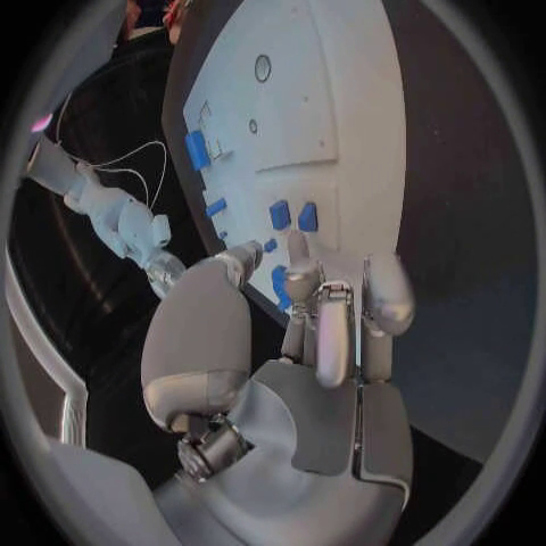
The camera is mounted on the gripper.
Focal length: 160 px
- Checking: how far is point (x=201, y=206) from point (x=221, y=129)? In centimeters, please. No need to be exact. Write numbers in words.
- thirty-two centimetres
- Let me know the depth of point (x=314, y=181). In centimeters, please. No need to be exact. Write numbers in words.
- twelve centimetres
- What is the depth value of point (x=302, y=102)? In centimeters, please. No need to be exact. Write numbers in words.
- nine centimetres
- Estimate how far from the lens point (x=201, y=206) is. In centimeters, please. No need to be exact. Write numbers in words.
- forty-four centimetres
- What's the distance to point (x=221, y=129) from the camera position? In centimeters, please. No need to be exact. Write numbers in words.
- sixteen centimetres
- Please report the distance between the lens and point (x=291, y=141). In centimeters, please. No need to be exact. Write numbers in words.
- twelve centimetres
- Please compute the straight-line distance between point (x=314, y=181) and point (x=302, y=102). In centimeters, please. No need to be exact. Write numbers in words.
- six centimetres
